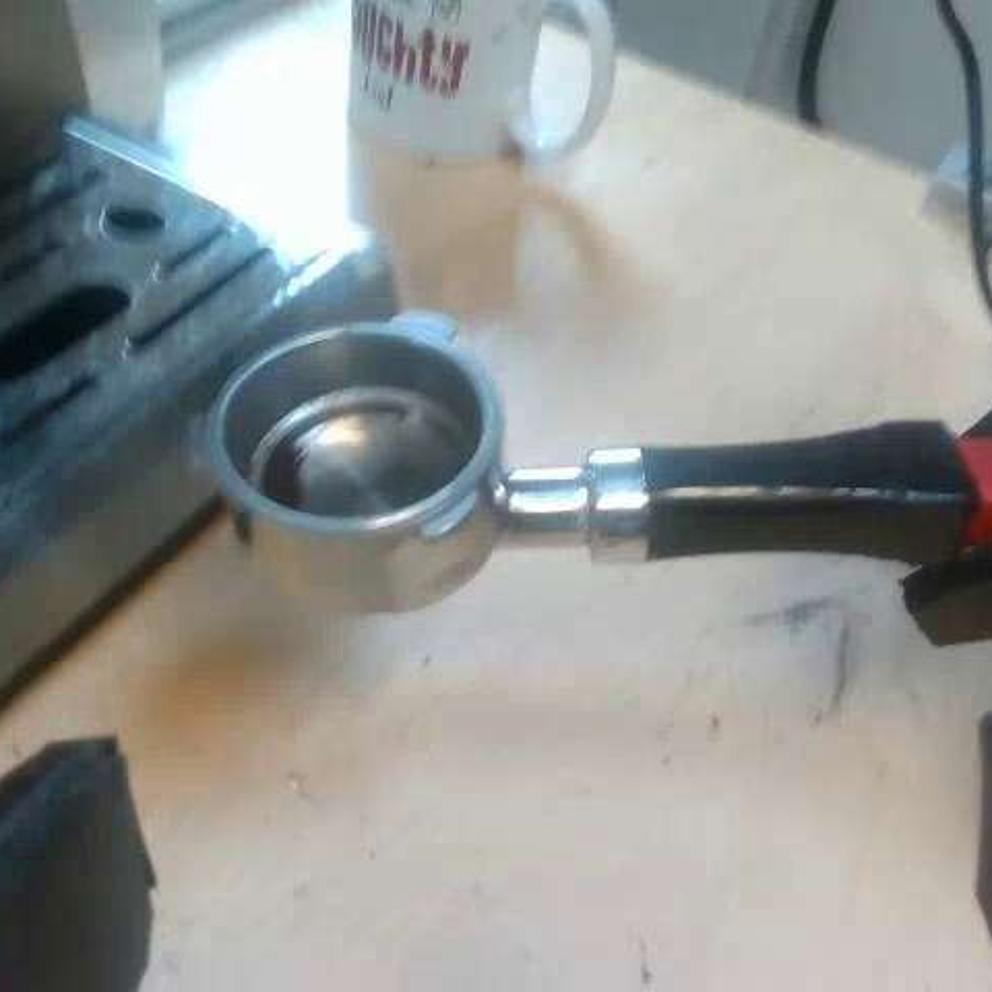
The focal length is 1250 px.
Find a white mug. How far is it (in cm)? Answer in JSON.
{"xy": [441, 67], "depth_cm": 51.9}
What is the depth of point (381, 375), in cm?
30.6
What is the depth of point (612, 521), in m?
0.28
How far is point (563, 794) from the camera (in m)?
0.34
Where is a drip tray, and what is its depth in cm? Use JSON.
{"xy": [50, 311], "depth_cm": 35.7}
